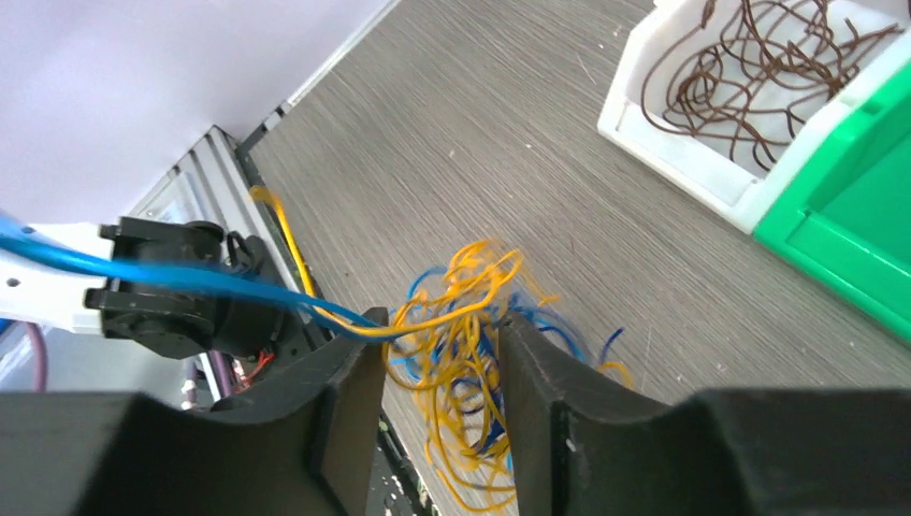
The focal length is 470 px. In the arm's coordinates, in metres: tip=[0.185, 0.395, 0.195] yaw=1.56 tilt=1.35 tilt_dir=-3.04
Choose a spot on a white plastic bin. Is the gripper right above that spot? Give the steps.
White plastic bin: pixel (728, 183)
Where the gripper would land: (564, 402)
Error right in the image ≈ 0.115 m
Error up in the image ≈ 0.104 m
Image right, in the arm's axes = (cos(yaw), sin(yaw)) = (cos(1.56), sin(1.56)) = (0.011, 1.000)
Image up, in the arm's axes = (-sin(yaw), cos(yaw)) = (-1.000, 0.011)
Move = error right × image right + error up × image up = 0.115 × (0.011, 1.000) + 0.104 × (-1.000, 0.011) = (-0.103, 0.116) m
Goal = tip + move = (0.185, 0.395) + (-0.103, 0.116) = (0.082, 0.511) m
Length of the move = √((-0.103)² + 0.116²) = 0.155 m
Lined up (within 0.02 m)? 0.155 ≥ 0.02, so no
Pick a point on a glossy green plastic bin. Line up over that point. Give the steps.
Glossy green plastic bin: pixel (833, 226)
Where the gripper would land: (564, 402)
Error right in the image ≈ 0.151 m
Error up in the image ≈ 0.066 m
Image right, in the arm's axes = (cos(yaw), sin(yaw)) = (cos(1.56), sin(1.56)) = (0.011, 1.000)
Image up, in the arm's axes = (-sin(yaw), cos(yaw)) = (-1.000, 0.011)
Move = error right × image right + error up × image up = 0.151 × (0.011, 1.000) + 0.066 × (-1.000, 0.011) = (-0.064, 0.152) m
Goal = tip + move = (0.185, 0.395) + (-0.064, 0.152) = (0.121, 0.547) m
Length of the move = √((-0.064)² + 0.152²) = 0.165 m
Already lined up (within 0.02 m)? 0.165 ≥ 0.02, so no
